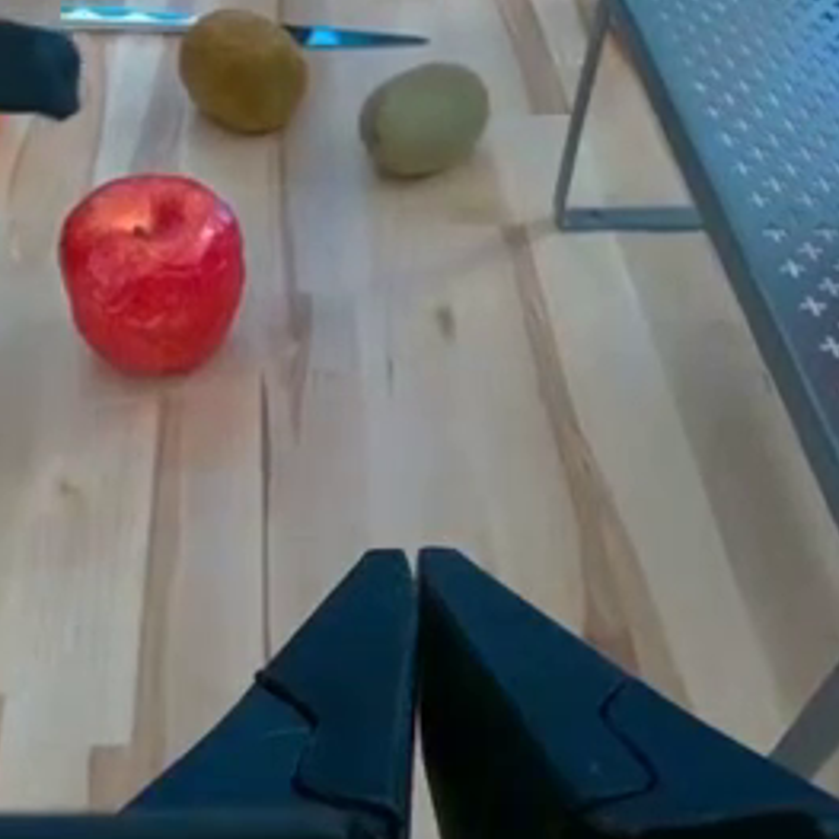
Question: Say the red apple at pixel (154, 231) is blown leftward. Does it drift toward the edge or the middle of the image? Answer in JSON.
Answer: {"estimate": "the edge"}

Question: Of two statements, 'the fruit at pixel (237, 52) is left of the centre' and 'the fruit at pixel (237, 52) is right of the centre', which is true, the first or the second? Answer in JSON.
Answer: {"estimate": "the first"}

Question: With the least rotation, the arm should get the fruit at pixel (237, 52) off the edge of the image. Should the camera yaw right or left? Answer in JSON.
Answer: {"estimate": "right"}

